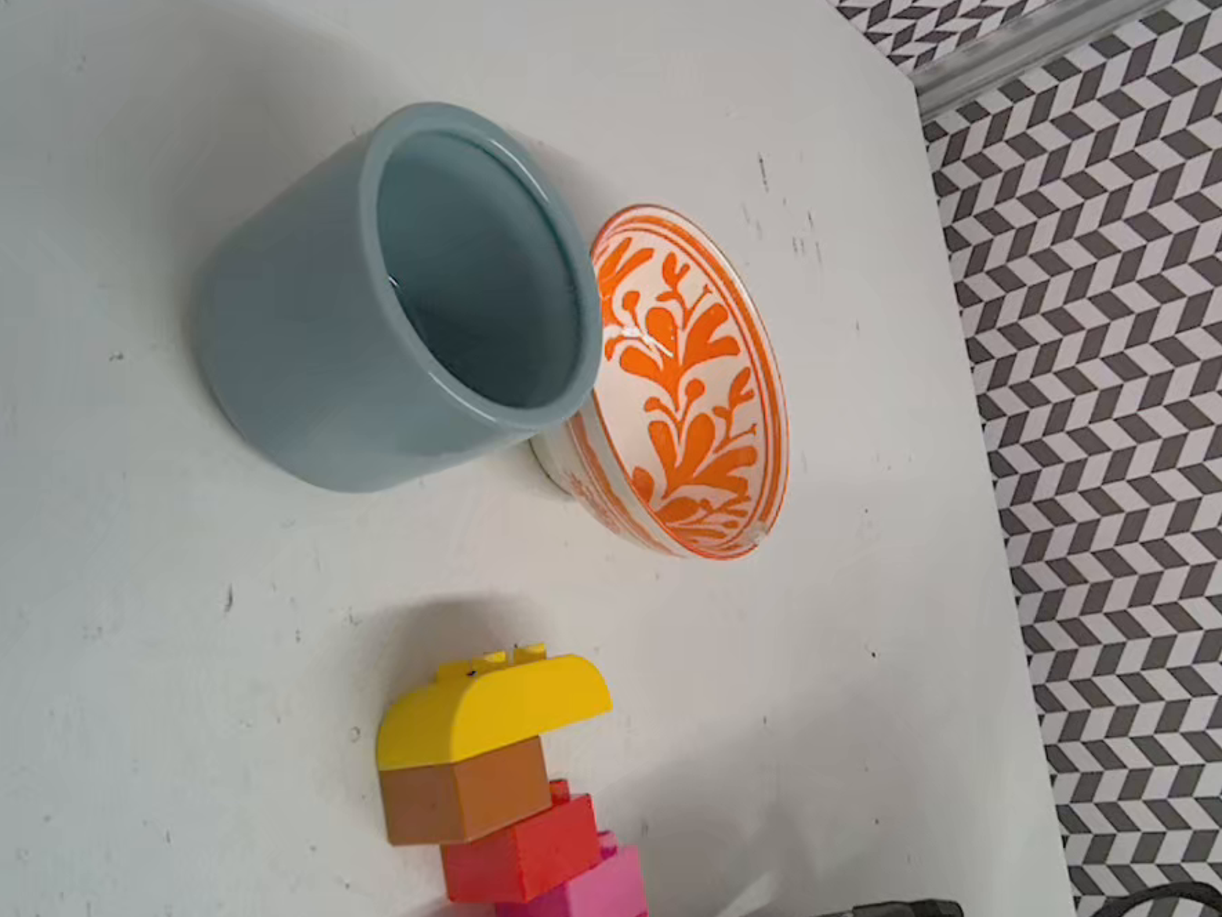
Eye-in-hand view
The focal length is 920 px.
Operator: Roughly where is the blue-grey cup relative to the camera, in inches? Use x right, y down, z forward for the axes and give x, y, z.
Robot: [-2.7, -2.8, 9.8]
